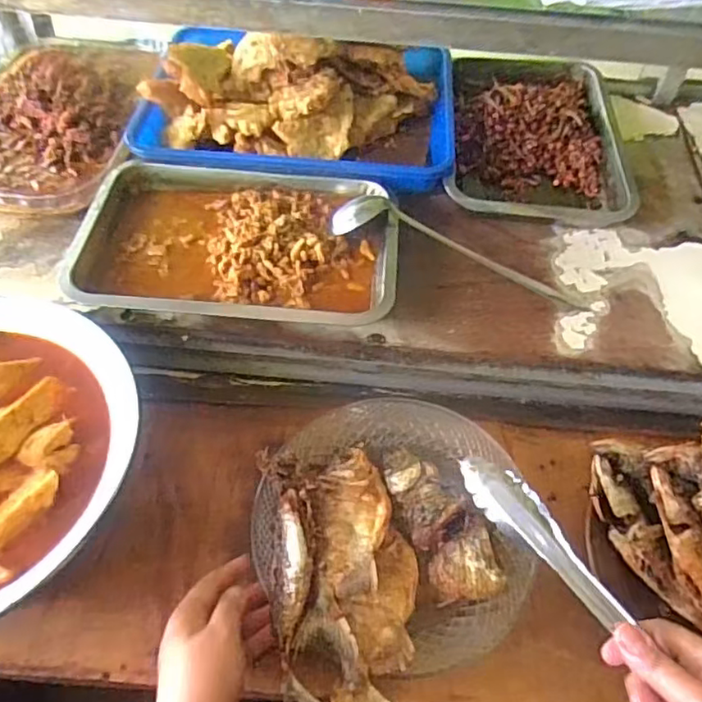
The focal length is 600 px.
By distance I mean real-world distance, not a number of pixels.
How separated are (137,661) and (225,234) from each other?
1.280ft

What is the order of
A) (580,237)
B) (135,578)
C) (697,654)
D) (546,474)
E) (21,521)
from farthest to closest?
(580,237)
(546,474)
(135,578)
(21,521)
(697,654)

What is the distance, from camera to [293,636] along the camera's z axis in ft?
1.351

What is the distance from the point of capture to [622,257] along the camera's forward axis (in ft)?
2.109

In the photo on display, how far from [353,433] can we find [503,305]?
19.6cm

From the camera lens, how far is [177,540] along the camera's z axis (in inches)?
19.66

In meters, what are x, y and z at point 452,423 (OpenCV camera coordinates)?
(0.090, 0.065, 0.538)

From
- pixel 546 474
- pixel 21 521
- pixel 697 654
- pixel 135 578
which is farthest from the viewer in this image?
pixel 546 474

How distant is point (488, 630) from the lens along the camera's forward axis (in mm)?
428

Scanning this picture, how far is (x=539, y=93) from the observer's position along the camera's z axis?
725 millimetres

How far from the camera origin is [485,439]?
1.723ft

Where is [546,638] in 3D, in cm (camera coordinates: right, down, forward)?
(15.2, 22.4, 46.9)

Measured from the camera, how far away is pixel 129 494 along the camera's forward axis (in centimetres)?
52.3

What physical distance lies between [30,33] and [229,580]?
78.5 centimetres

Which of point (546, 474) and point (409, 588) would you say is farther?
point (546, 474)

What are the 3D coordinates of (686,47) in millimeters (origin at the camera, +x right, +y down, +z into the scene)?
(240, -217, 431)

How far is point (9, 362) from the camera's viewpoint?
50.2cm

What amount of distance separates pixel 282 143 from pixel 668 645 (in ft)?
1.912

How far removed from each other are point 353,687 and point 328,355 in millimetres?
276

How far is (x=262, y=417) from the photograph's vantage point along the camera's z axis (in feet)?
1.865

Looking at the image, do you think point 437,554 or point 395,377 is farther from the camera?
point 395,377

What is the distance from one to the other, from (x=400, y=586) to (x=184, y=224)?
1.370 feet

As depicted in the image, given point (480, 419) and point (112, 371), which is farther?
point (480, 419)
